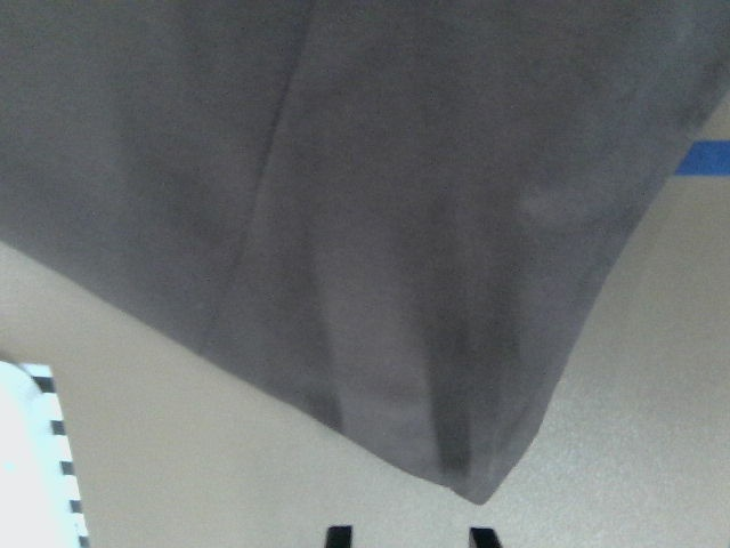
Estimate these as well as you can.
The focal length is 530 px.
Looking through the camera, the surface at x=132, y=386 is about 19.7 cm away.
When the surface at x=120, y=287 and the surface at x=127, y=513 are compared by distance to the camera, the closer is the surface at x=120, y=287.
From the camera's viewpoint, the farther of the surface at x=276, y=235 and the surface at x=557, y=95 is the surface at x=276, y=235.
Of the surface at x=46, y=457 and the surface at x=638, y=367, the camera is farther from the surface at x=46, y=457.
